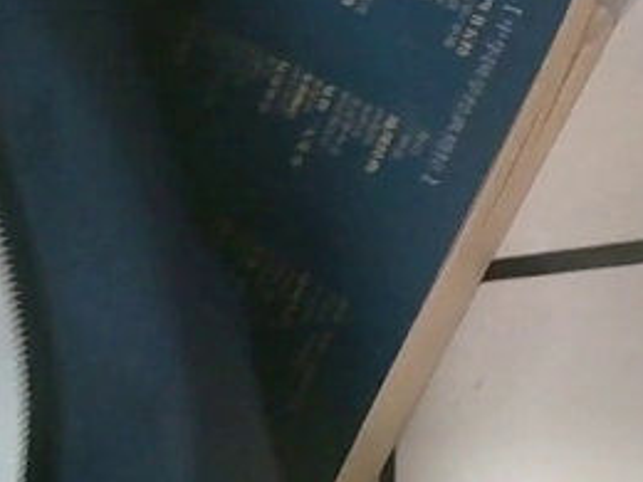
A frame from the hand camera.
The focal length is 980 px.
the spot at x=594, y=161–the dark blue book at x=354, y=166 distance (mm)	43
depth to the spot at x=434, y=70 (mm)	170
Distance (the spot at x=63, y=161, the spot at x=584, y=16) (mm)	85
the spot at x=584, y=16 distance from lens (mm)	158
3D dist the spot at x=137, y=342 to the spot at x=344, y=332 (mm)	42
